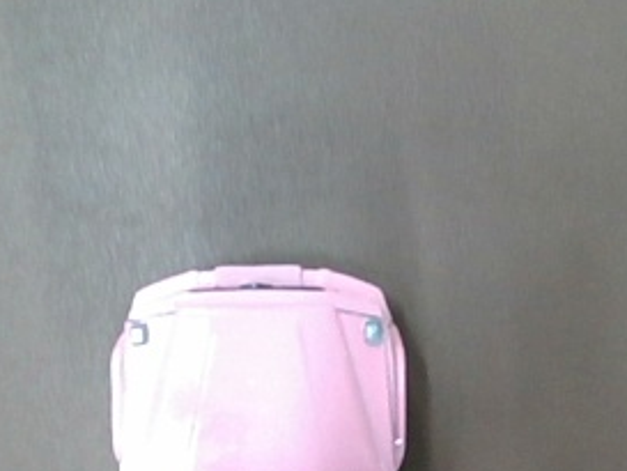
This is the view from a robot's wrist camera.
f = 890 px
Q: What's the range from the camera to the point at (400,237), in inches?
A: 6.9 inches
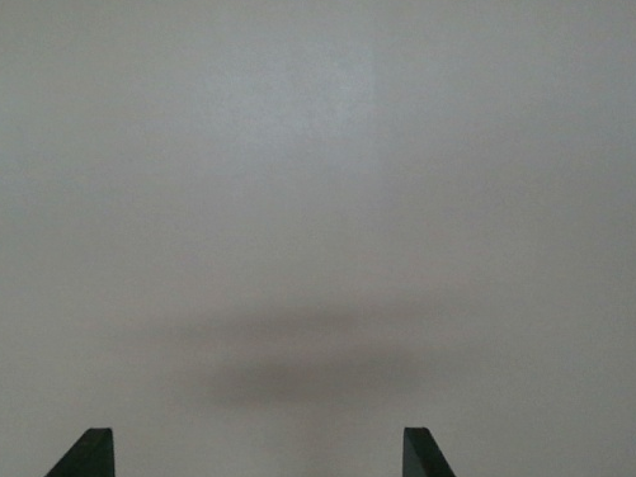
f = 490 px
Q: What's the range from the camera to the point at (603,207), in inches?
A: 25.3 inches
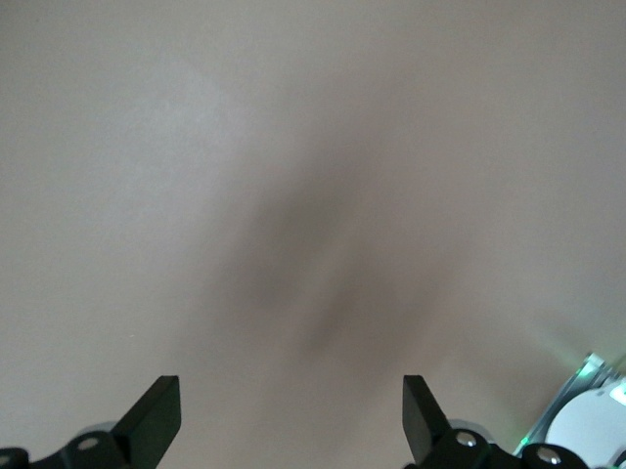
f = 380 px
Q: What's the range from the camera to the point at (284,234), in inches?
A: 16.4 inches
